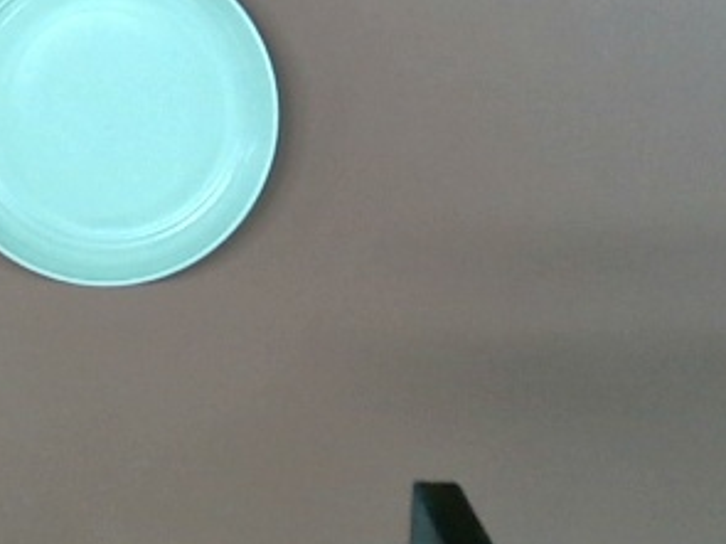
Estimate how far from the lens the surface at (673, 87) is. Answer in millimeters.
585 millimeters
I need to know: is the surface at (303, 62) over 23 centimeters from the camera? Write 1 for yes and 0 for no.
1
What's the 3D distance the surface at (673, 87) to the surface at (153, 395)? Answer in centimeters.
36.1 centimeters
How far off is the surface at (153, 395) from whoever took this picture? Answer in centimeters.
59.0 centimeters
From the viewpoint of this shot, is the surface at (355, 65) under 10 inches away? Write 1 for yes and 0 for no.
0
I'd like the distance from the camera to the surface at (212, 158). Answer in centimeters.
54.9 centimeters
